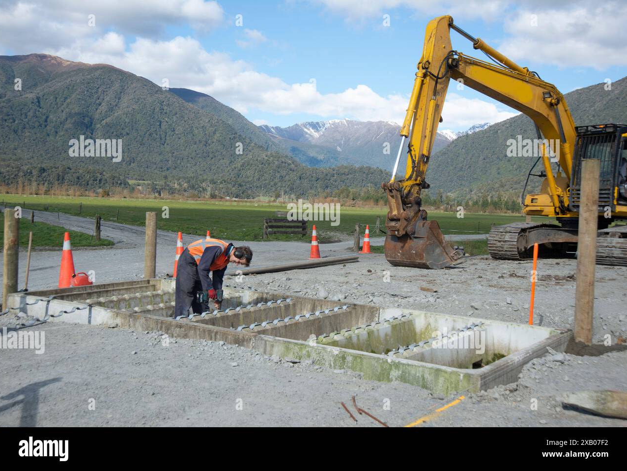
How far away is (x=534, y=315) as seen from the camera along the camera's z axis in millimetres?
9461

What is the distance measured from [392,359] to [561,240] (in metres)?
13.5

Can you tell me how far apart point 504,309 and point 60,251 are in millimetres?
14174

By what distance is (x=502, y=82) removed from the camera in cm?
1567

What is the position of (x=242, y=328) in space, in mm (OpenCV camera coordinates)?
(-864, 1116, 7187)

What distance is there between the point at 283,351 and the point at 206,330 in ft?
3.46

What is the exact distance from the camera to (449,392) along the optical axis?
531 centimetres

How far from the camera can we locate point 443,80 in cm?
1464

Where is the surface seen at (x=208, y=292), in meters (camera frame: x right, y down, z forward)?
(-1.43, 0.77, 8.09)

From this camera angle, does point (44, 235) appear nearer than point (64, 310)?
No

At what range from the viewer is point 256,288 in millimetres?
11922

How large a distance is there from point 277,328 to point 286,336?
21 cm

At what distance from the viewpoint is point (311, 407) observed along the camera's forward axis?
481 centimetres

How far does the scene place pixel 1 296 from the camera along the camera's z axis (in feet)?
32.9

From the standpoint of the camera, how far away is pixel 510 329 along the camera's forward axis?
7.58m

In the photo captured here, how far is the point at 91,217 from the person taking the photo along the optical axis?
41250 millimetres

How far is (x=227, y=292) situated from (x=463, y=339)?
4.27 m

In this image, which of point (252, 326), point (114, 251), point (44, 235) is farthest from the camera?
point (44, 235)

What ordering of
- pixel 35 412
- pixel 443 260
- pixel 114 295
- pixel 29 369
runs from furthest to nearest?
pixel 443 260 > pixel 114 295 > pixel 29 369 > pixel 35 412

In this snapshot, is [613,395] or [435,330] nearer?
[613,395]

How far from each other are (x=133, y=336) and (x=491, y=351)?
446 cm

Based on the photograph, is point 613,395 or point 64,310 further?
point 64,310

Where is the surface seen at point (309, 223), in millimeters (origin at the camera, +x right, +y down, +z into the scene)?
(-307, -861, 43531)
